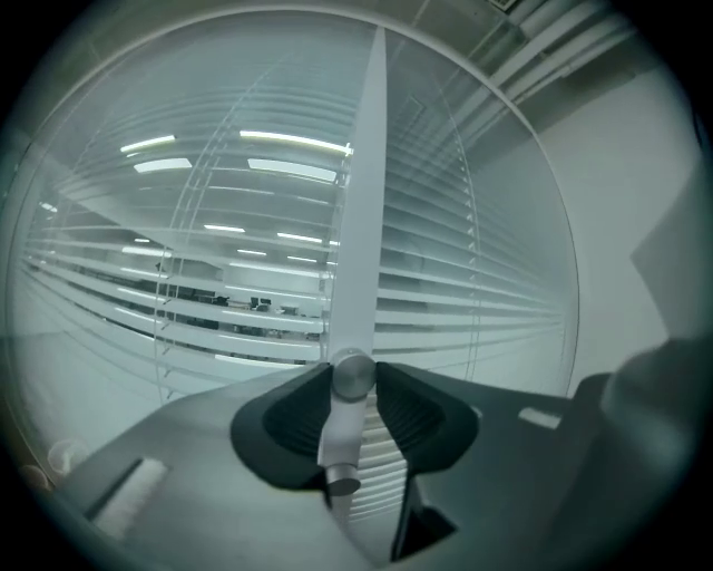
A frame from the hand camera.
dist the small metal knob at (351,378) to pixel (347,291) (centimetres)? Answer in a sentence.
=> Between the small metal knob at (351,378) and pixel (347,291), the distance is 5.5cm.
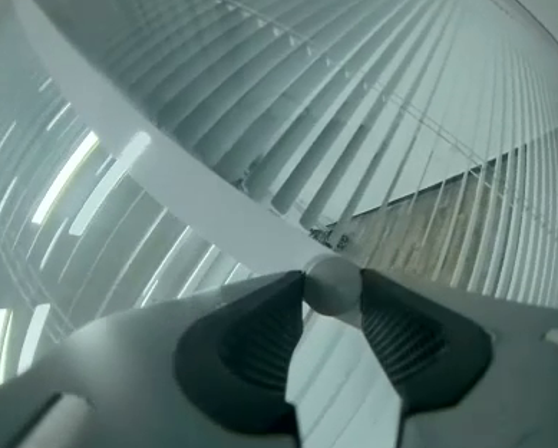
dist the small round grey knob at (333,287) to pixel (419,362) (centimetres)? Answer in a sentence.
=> Between the small round grey knob at (333,287) and pixel (419,362), the distance is 5.3cm.
